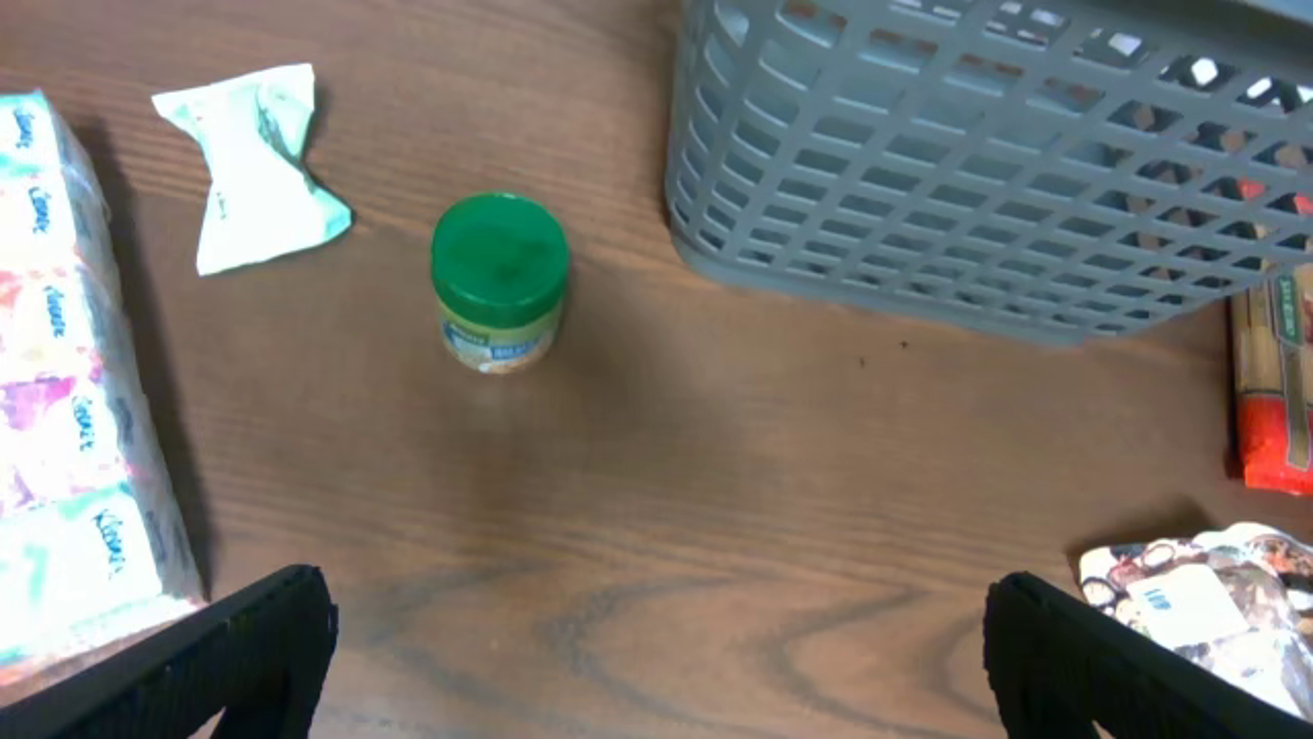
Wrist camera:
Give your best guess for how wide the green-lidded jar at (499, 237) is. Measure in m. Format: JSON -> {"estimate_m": 0.06}
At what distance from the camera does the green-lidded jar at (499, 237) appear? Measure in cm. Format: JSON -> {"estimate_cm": 32}
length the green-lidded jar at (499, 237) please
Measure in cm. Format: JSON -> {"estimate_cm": 10}
